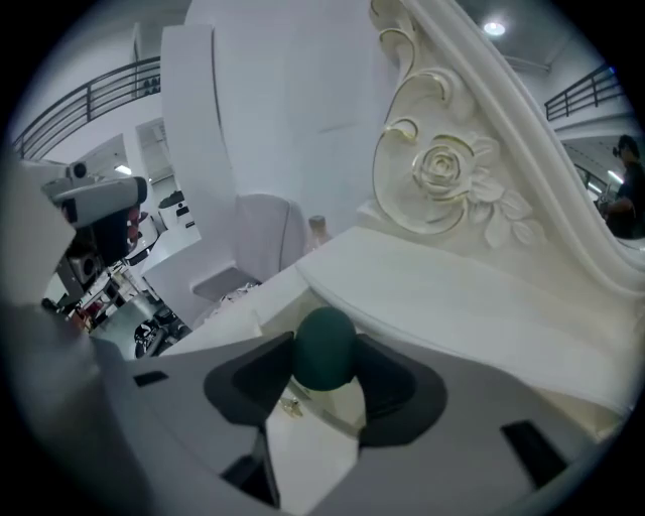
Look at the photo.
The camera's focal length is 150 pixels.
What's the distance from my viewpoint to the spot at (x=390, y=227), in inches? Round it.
8
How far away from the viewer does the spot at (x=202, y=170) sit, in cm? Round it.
51
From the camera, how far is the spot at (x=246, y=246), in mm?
628
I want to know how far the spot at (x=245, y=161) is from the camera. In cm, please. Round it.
47
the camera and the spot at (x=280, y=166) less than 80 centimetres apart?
yes
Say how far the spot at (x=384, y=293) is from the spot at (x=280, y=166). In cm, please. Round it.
39
